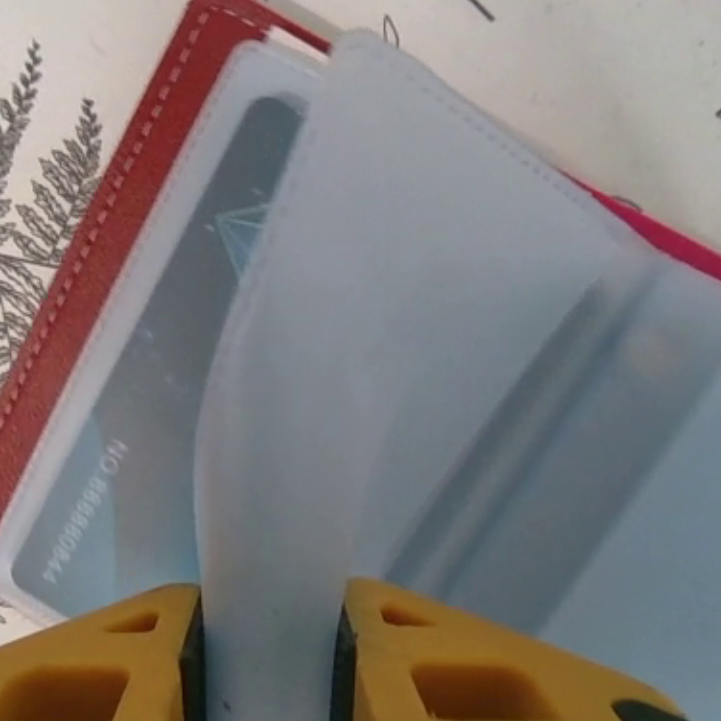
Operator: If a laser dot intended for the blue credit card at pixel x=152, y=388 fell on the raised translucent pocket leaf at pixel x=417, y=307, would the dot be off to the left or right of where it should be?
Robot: right
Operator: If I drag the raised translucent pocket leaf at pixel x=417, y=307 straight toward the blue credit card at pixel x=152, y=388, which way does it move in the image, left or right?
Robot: left
